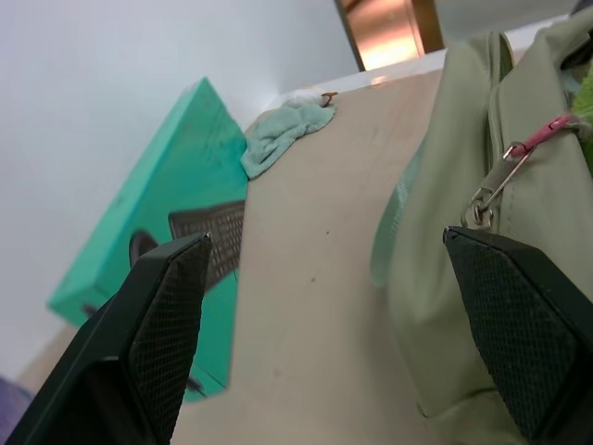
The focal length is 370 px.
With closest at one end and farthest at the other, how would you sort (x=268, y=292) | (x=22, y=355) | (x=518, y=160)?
(x=518, y=160), (x=268, y=292), (x=22, y=355)

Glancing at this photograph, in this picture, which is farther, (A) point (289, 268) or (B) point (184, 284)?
(A) point (289, 268)

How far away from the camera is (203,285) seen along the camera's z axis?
9.5 cm

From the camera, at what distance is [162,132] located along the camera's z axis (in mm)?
485

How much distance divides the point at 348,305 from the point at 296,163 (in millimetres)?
319

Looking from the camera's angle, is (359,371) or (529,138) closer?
(529,138)

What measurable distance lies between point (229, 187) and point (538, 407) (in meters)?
0.498

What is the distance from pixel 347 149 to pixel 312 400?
375 millimetres

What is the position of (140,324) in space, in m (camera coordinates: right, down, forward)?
(-0.026, 0.017, 0.061)

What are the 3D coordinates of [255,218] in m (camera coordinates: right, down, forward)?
(-0.060, -0.005, 0.527)

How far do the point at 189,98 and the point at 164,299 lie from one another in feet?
1.793

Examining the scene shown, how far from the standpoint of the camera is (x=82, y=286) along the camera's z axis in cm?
24.7

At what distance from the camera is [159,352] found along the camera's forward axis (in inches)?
2.60

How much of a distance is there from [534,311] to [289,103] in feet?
2.243

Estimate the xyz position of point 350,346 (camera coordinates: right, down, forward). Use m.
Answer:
(0.044, 0.103, 0.302)

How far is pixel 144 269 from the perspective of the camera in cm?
7.3

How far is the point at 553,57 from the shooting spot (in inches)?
7.05

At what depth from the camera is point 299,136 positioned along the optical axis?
0.666 metres

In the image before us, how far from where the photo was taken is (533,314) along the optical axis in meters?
0.066

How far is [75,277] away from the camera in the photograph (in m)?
0.265

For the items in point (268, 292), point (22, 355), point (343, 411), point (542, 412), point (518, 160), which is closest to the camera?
point (542, 412)

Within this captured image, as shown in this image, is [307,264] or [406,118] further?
[406,118]

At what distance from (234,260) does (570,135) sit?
0.375m
